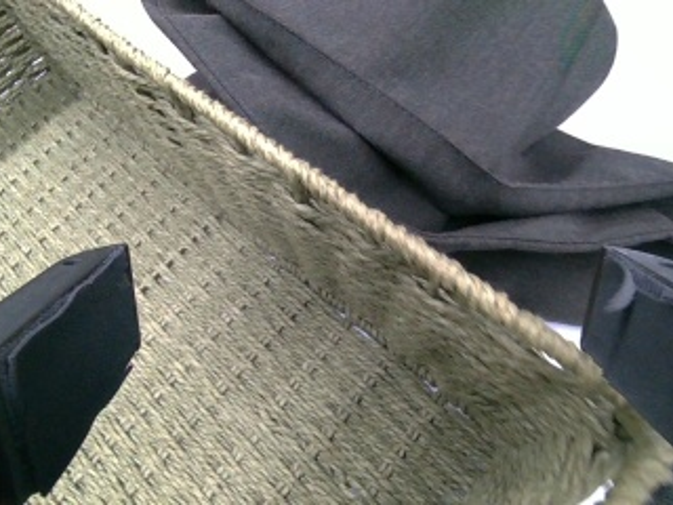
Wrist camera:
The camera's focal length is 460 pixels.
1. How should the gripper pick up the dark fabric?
Pinch a raised fold of the fabric and lift it slowly so it doesn't snag on the woven rim.
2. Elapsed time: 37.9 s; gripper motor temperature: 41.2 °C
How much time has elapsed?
The elapsed time is 37.9 seconds.
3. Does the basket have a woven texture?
Yes, its surface is visibly woven.
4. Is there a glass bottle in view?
No, there isn't.
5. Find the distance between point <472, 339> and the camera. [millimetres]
132 mm
